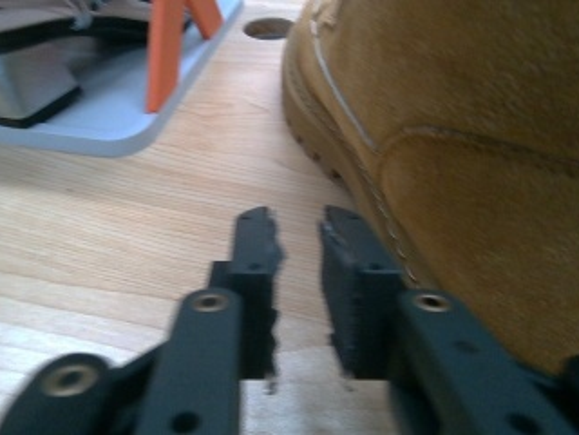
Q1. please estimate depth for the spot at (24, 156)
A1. ~22.2 cm

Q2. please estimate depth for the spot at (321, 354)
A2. ~15.1 cm

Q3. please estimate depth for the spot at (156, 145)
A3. ~23.2 cm

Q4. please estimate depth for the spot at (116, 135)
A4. ~22.0 cm

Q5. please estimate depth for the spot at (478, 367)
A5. ~5.6 cm

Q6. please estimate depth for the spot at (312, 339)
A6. ~15.5 cm

